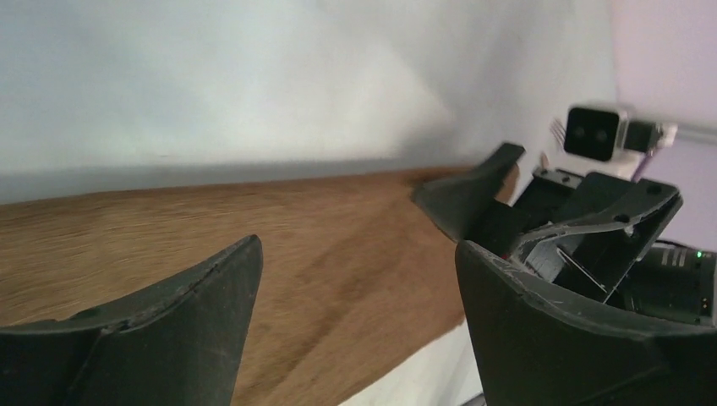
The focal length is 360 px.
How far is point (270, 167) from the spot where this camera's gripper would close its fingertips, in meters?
0.08

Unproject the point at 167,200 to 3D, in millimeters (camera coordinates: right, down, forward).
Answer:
(-86, -2, 162)

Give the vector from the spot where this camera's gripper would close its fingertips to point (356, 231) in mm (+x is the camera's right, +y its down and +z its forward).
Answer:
(-1, 2, 120)

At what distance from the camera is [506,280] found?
0.10 m

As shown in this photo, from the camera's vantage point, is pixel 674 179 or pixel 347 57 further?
pixel 674 179

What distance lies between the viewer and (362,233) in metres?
0.28

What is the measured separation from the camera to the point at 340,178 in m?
0.24

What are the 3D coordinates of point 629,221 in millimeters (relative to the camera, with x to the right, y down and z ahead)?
(160, 10, 214)

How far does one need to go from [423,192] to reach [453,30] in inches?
4.97

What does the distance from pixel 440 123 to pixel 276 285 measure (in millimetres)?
189

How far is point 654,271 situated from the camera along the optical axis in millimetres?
270

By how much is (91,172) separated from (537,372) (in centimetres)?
16.6

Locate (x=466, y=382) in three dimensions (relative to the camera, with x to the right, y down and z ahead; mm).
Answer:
(204, 342, 694)

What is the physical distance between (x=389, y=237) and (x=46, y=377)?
26.2 centimetres

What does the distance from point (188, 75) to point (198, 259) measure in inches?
3.47

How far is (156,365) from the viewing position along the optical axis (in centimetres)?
7.5

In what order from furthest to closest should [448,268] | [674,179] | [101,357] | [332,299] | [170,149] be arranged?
[674,179] → [448,268] → [332,299] → [170,149] → [101,357]

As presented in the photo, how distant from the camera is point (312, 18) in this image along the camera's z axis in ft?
0.61

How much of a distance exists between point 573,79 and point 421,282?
380 millimetres

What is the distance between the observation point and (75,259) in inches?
5.57

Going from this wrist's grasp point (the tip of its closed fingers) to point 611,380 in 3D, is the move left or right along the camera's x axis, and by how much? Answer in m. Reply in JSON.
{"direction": "right", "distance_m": 0.042}

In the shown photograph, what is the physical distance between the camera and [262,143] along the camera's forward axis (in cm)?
19.3

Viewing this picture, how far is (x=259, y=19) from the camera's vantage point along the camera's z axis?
16.8 cm

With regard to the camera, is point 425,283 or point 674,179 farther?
point 674,179

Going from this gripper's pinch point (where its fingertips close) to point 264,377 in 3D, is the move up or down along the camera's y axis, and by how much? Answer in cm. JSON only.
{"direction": "down", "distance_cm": 10.4}

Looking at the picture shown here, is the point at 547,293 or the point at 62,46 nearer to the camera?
the point at 547,293

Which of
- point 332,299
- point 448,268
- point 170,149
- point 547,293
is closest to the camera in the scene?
point 547,293
